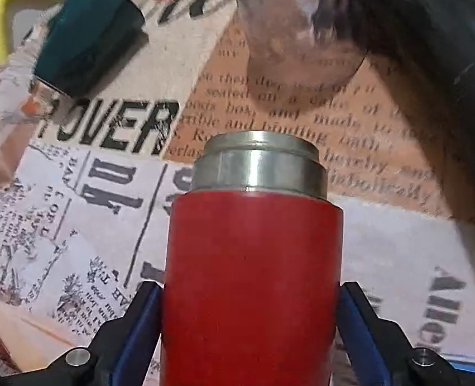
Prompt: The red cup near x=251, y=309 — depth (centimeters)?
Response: 8.9

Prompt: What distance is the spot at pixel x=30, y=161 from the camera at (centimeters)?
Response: 25.9

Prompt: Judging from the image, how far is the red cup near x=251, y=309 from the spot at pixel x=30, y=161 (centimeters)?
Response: 25.6

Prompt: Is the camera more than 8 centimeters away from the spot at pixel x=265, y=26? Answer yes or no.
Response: Yes.

